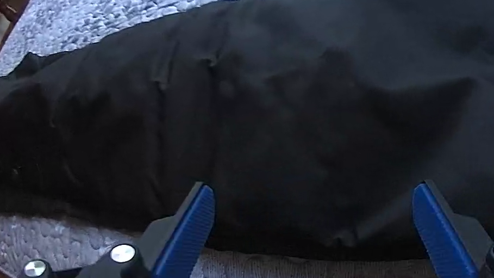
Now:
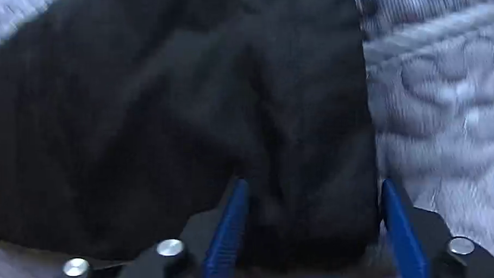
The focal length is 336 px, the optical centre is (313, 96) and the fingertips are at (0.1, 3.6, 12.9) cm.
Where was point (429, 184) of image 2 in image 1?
out of view
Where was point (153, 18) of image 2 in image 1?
[445, 39]
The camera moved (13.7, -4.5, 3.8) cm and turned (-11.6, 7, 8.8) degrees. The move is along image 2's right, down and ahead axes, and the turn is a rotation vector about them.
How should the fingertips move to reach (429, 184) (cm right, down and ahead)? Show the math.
In image 1: out of view, so can't triangulate
Estimated depth ≈ 13.5 cm
Right of the camera ≈ 5.0 cm
Down from the camera ≈ 3.8 cm
From the fingertips = (right, down, depth) − fingertips = (5.0, 3.8, 13.5) − (0.1, 3.6, 12.9) = (4.9, 0.2, 0.6) cm
Between the fingers? maybe
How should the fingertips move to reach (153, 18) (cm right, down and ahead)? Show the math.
In image 1: (445, 39)
Lens distortion: too large to triangulate
Estimated depth ≈ 15.5 cm
Right of the camera ≈ -8.2 cm
Down from the camera ≈ -4.0 cm
From the fingertips = (right, down, depth) − fingertips = (-8.2, -4.0, 15.5) − (0.1, 3.6, 12.9) = (-8.3, -7.6, 2.6) cm
Between the fingers? no
